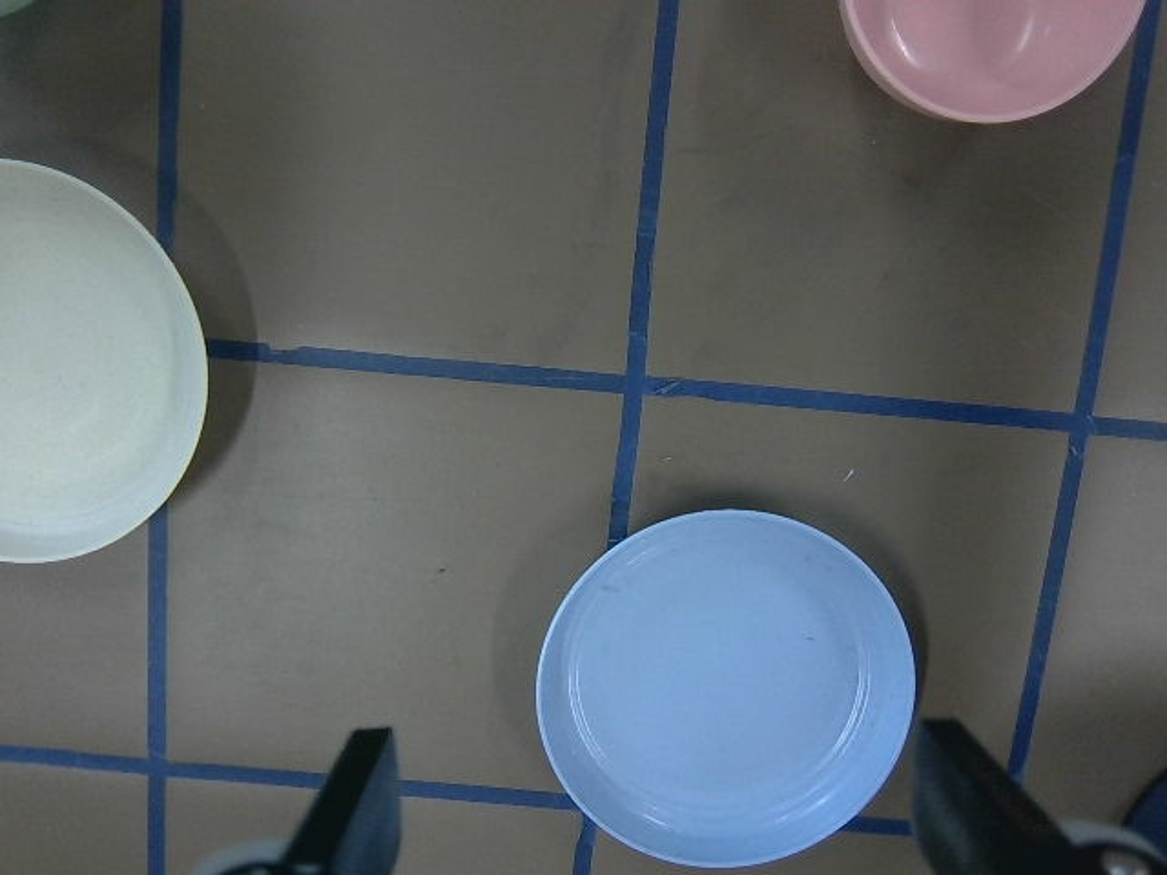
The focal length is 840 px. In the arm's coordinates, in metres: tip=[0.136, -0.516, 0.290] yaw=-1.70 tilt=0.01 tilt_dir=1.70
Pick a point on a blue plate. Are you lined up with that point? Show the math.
Blue plate: pixel (726, 682)
Where the gripper would land: (615, 493)
Offset right in the picture ~ 0.060 m
Offset up in the picture ~ -0.108 m
Picture right, in the arm's axes = (cos(yaw), sin(yaw)) = (cos(-1.70), sin(-1.70)) = (-0.129, -0.992)
Picture up, in the arm's axes = (-sin(yaw), cos(yaw)) = (0.992, -0.129)
Move = offset right * picture right + offset up * picture up = 0.060 * (-0.129, -0.992) + (-0.108) * (0.992, -0.129) = (-0.115, -0.046) m
Goal = tip + move = (0.136, -0.516) + (-0.115, -0.046) = (0.021, -0.562) m
Length of the move = sqrt((-0.115)**2 + (-0.046)**2) = 0.124 m
Lined up (within 0.02 m)? 0.124 >= 0.02, so no
